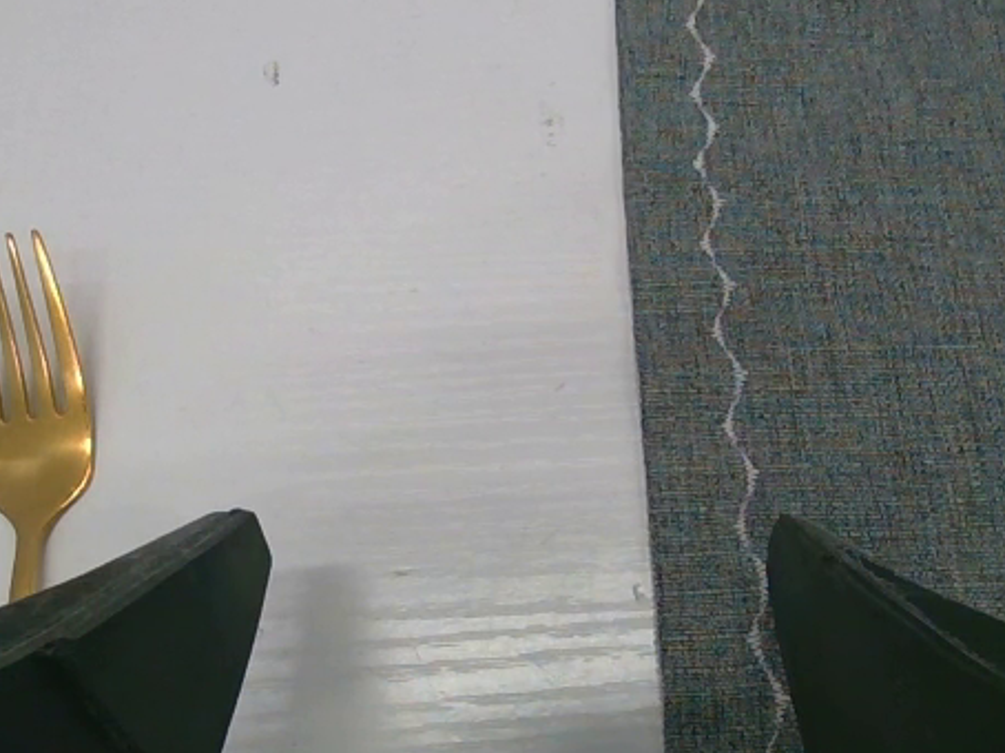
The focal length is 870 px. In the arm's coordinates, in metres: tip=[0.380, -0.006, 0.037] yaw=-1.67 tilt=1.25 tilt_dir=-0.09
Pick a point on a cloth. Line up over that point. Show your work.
Cloth: at (930, 125)
Going straight down, the gripper lands at: (523, 573)
Gap right in the picture: about 0.101 m
Gap up in the picture: about 0.114 m
Picture right, in the arm's axes = (cos(yaw), sin(yaw)) = (cos(-1.67), sin(-1.67)) = (-0.099, -0.995)
Picture up, in the arm's axes = (-sin(yaw), cos(yaw)) = (0.995, -0.099)
Move = gap right * picture right + gap up * picture up = 0.101 * (-0.099, -0.995) + 0.114 * (0.995, -0.099) = (0.103, -0.112) m
Target = tip + move = (0.380, -0.006) + (0.103, -0.112) = (0.483, -0.118) m
Length of the move = sqrt(0.103^2 + (-0.112)^2) = 0.152 m
Lined up before moving (within 0.02 m)? 0.152 >= 0.02, so no
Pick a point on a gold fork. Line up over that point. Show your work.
Gold fork: at (38, 457)
Going straight down, the gripper lands at: (523, 573)
Gap right in the picture: about -0.110 m
Gap up in the picture: about 0.024 m
Picture right, in the arm's axes = (cos(yaw), sin(yaw)) = (cos(-1.67), sin(-1.67)) = (-0.099, -0.995)
Picture up, in the arm's axes = (-sin(yaw), cos(yaw)) = (0.995, -0.099)
Move = gap right * picture right + gap up * picture up = -0.110 * (-0.099, -0.995) + 0.024 * (0.995, -0.099) = (0.035, 0.107) m
Target = tip + move = (0.380, -0.006) + (0.035, 0.107) = (0.415, 0.101) m
Length of the move = sqrt(0.035^2 + 0.107^2) = 0.113 m
Lined up before moving (within 0.02 m)? 0.113 >= 0.02, so no
